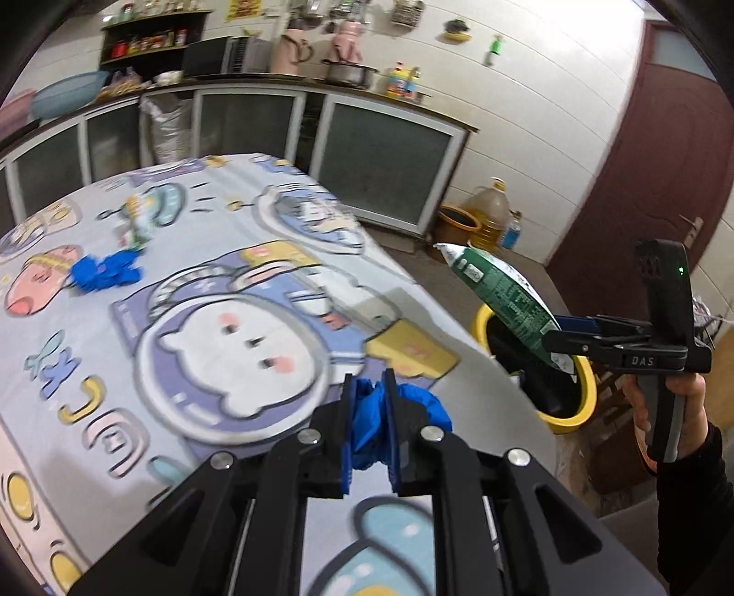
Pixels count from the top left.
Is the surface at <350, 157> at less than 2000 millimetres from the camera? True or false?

True.

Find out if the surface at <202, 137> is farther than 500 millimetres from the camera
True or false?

True.

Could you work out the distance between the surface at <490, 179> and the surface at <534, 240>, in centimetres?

62.6 centimetres.

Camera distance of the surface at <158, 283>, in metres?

0.240 metres.

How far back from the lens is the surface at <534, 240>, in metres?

1.853 metres.

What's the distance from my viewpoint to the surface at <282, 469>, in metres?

0.058 metres.

